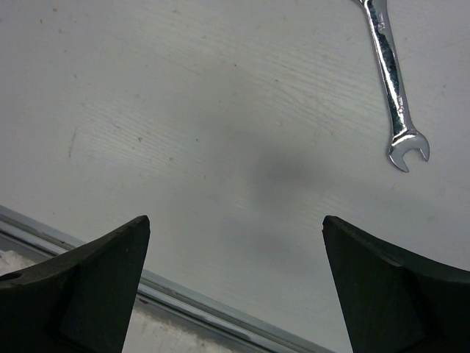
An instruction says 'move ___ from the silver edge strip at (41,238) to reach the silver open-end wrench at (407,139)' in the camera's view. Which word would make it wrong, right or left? Left.
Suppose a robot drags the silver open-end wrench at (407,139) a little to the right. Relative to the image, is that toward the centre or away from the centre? Away from the centre.
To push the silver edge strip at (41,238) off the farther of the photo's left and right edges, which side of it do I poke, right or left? Left.
